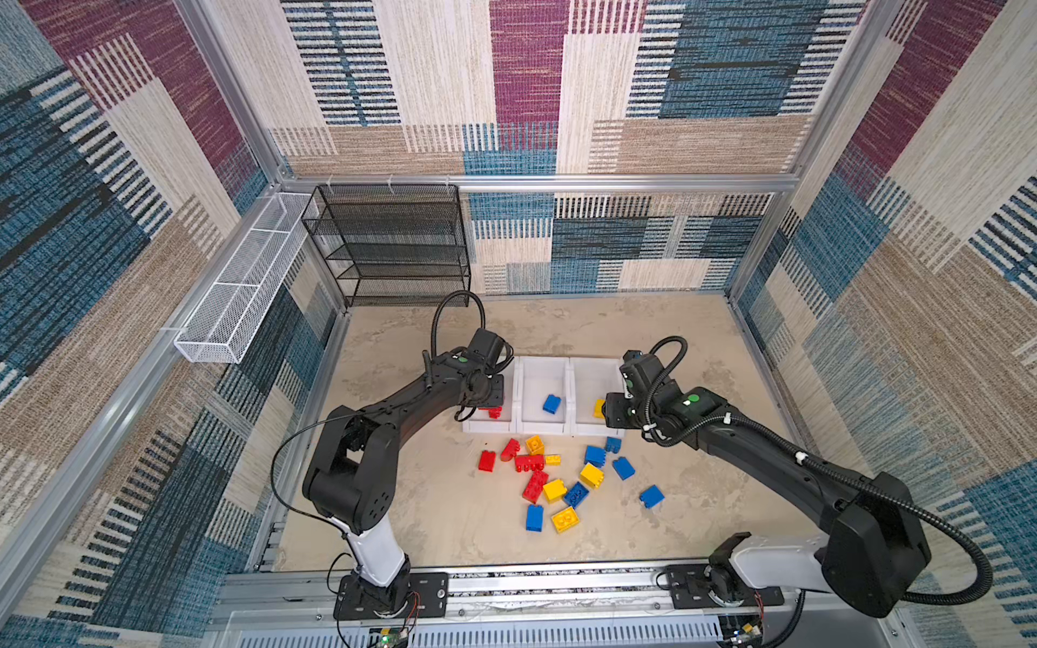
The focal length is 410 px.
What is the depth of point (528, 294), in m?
1.263
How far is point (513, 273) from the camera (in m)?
1.206
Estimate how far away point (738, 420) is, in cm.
55.0
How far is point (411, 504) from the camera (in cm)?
85.9
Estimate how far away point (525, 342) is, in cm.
112.8
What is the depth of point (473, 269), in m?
1.187
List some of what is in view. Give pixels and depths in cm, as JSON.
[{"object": "yellow lego brick studs", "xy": [536, 446], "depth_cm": 89.4}, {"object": "blue lego brick", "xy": [612, 445], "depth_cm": 90.7}, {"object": "blue lego in bin", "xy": [552, 403], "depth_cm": 99.7}, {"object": "long red flat lego", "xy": [537, 461], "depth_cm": 88.0}, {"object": "blue lego brick open", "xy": [597, 455], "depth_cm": 90.9}, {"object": "red curved lego brick", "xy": [510, 450], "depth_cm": 90.2}]
